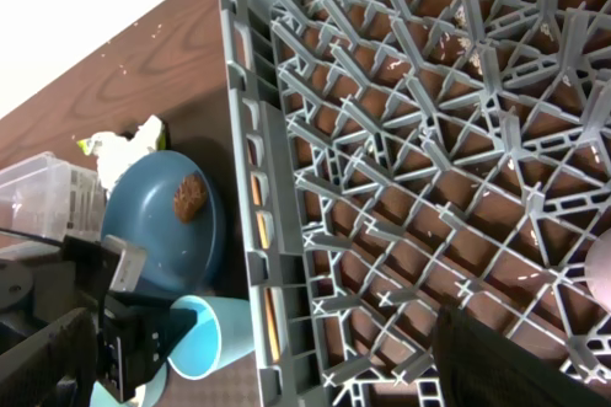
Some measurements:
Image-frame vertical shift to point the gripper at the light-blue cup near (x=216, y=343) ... Down.
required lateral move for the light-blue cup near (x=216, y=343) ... Left.
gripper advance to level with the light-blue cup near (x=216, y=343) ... 22 centimeters.
